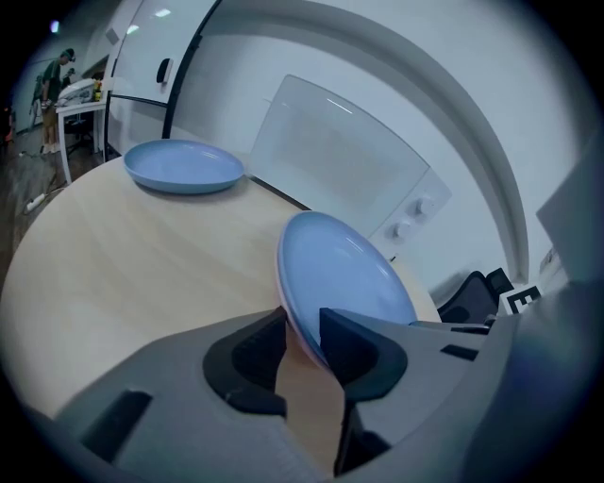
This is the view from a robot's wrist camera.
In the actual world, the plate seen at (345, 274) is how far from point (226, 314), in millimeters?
The vector from the plate seen at (345, 274) to point (226, 314) has a length of 150 mm.
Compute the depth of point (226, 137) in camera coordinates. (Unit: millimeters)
Looking through the camera, point (226, 137) is about 649 mm away.
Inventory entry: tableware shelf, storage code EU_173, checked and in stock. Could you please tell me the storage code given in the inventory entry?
The storage code is EU_173.
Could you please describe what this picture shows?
A fisheye view shows a gripper with dark fingertips holding the rim of a tilted blue plate over a light wooden table, with another blue plate and a white microwave-like appliance nearby and a person standing in the background.
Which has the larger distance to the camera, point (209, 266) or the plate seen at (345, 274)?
Checking point (209, 266) against the plate seen at (345, 274), the farther from the camera turns out to be the plate seen at (345, 274).
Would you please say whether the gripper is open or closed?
The gripper is partly closed, with its jaws around the edge of an object.
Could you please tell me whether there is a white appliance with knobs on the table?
Yes, a white appliance with knobs is standing at the back of the table.
